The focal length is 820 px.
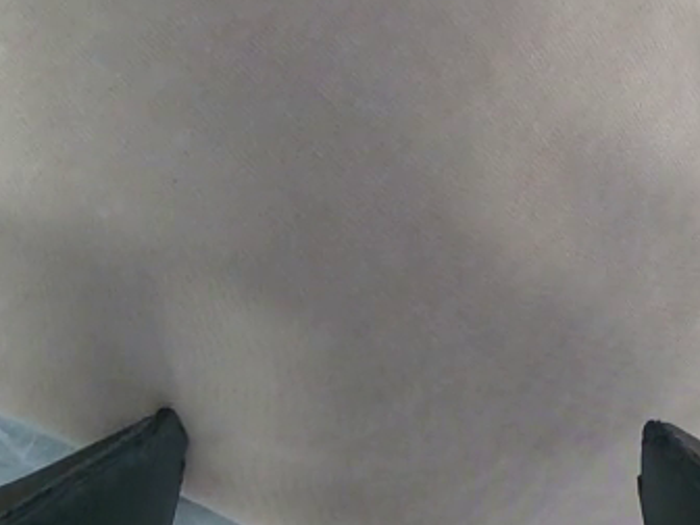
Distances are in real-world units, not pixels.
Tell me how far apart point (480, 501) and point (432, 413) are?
27 millimetres

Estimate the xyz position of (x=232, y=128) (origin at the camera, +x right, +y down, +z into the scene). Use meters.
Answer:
(-0.018, -0.021, 0.133)

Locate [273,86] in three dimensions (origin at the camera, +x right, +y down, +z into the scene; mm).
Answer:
(-11, -27, 131)

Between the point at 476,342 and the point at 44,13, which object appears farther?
the point at 476,342

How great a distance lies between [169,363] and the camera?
0.149 meters

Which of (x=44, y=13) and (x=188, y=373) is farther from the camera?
(x=188, y=373)

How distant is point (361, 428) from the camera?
159mm

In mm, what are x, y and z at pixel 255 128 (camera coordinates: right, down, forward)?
(-15, -21, 134)

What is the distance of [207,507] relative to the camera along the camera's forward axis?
0.163 m

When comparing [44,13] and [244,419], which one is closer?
[44,13]

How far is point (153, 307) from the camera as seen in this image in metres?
0.145

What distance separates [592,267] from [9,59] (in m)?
0.102

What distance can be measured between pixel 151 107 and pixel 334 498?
3.32 inches

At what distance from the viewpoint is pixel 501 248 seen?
0.479 ft

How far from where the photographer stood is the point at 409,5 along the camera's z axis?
0.128 m

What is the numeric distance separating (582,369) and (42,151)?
0.341ft

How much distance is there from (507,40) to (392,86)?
0.020 meters

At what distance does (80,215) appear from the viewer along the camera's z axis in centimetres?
13.7

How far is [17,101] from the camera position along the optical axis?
0.424ft

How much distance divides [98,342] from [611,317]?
0.095m

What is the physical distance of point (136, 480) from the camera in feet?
0.427
